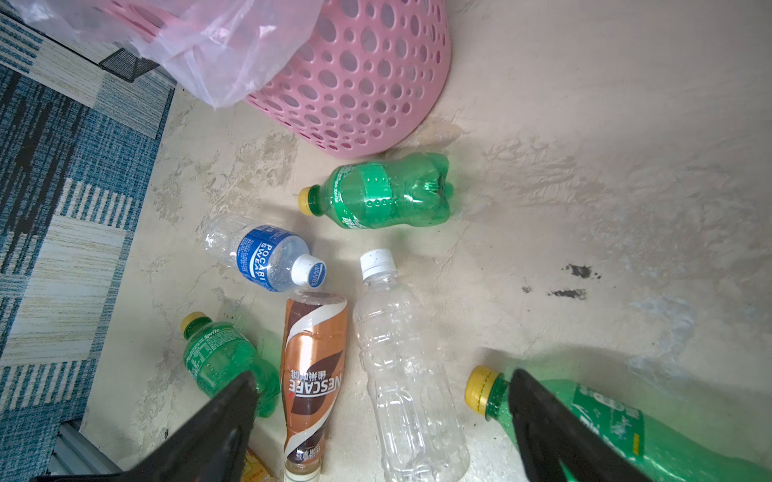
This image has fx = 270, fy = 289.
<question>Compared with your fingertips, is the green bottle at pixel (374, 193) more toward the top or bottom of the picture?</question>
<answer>The green bottle at pixel (374, 193) is nearer the top of the picture than the fingertips.</answer>
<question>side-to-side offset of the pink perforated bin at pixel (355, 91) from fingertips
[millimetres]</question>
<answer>18 millimetres left, roughly.</answer>
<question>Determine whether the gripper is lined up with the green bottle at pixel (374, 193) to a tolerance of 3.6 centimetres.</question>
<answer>Yes</answer>
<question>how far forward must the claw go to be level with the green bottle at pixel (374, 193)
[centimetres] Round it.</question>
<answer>I'd say 16 centimetres.</answer>
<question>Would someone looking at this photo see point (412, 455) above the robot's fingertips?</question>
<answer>No.</answer>
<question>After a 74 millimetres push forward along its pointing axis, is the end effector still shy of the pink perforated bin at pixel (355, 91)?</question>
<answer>Yes</answer>
